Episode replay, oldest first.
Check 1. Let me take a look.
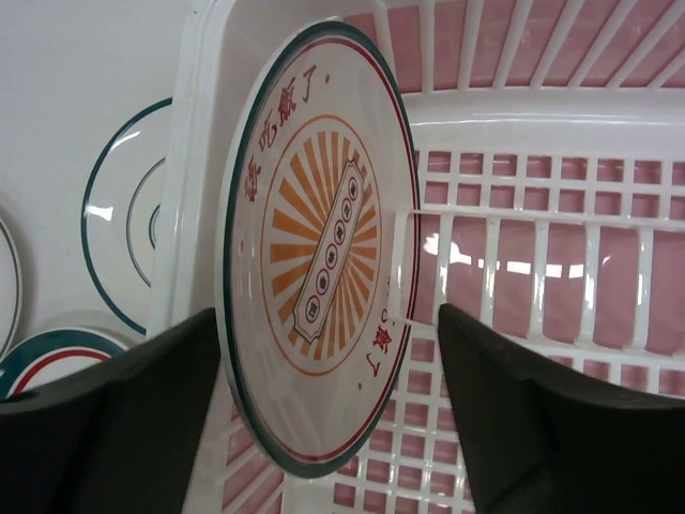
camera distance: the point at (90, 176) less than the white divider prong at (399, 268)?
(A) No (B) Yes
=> A
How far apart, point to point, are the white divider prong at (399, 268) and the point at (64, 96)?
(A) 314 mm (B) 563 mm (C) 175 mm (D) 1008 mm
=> A
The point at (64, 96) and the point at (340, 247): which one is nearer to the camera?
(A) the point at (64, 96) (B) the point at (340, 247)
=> B
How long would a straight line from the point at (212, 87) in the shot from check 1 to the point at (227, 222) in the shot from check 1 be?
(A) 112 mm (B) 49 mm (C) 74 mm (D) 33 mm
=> C
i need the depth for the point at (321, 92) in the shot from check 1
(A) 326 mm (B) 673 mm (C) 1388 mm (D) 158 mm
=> D
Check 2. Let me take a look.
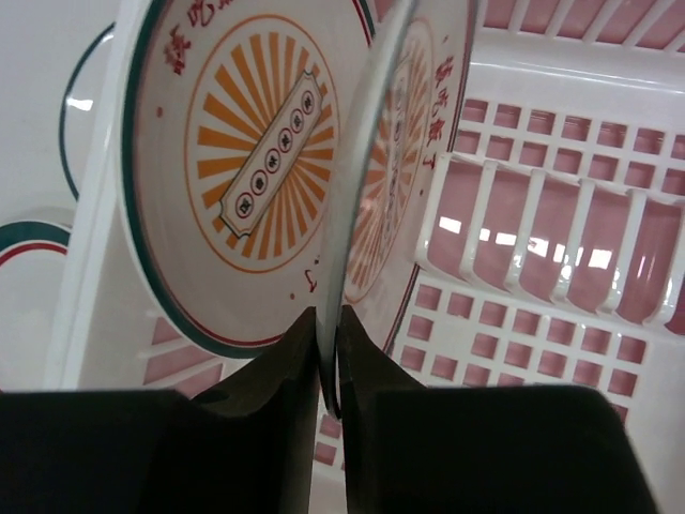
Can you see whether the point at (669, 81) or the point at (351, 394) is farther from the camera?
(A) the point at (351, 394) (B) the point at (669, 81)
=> B
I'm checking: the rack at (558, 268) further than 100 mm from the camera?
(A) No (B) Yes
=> B
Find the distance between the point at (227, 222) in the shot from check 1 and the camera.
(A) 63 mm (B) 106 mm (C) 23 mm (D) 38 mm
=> B
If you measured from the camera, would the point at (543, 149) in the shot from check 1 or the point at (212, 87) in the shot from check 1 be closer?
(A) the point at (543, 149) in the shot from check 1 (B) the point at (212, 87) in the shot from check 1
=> B
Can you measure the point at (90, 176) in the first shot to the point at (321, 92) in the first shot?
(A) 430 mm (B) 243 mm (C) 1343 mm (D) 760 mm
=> B
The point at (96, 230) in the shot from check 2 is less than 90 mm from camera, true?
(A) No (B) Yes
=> A
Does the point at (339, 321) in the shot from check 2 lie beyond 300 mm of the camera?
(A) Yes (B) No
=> B
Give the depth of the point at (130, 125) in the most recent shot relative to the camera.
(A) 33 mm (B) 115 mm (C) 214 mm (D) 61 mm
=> B
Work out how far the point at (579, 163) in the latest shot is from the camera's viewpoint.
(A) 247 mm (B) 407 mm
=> A
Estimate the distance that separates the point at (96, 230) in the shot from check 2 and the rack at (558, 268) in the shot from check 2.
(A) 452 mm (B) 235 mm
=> B
